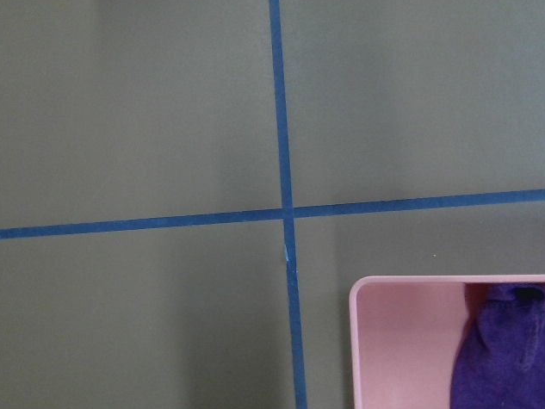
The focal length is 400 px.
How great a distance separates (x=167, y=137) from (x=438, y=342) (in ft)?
1.03

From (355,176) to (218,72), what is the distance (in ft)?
0.56

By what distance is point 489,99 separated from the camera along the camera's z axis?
368 millimetres

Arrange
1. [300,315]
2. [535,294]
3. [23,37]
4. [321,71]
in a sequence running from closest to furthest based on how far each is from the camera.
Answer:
[535,294] → [300,315] → [321,71] → [23,37]

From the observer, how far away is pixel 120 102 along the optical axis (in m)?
0.40

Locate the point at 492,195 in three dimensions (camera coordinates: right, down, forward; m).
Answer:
(0.197, -0.008, 0.357)

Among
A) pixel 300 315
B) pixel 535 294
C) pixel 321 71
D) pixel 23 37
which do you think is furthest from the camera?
pixel 23 37

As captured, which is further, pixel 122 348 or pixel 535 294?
pixel 122 348

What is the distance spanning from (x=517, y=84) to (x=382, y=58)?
12.6cm

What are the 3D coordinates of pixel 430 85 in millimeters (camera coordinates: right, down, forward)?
(150, -112, 375)

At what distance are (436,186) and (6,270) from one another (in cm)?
42.2

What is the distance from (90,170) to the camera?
1.304 ft

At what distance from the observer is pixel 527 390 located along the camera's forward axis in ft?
0.97

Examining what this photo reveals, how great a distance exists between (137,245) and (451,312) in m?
0.29

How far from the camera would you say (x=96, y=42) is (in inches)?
16.35

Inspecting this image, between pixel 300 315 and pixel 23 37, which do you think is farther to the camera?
pixel 23 37

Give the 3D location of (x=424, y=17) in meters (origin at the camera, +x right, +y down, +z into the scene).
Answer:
(0.148, -0.181, 0.384)

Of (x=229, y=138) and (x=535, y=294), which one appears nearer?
(x=535, y=294)

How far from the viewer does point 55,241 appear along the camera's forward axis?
15.42 inches

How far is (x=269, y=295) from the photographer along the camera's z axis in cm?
36.5

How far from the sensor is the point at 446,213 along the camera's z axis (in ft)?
1.18

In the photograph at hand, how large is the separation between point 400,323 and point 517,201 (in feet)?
0.49

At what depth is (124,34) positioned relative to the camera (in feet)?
1.35
